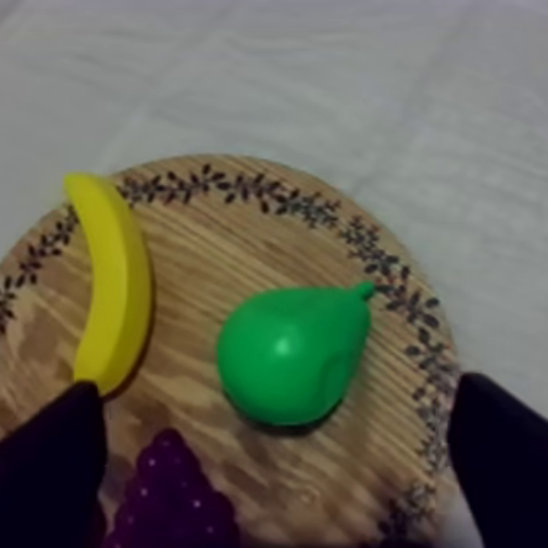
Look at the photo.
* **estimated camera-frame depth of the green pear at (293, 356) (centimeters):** 26
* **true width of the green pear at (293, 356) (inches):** 3
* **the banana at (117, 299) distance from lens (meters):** 0.31
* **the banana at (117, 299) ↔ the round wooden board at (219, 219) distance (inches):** 3
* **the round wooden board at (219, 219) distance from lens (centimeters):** 36
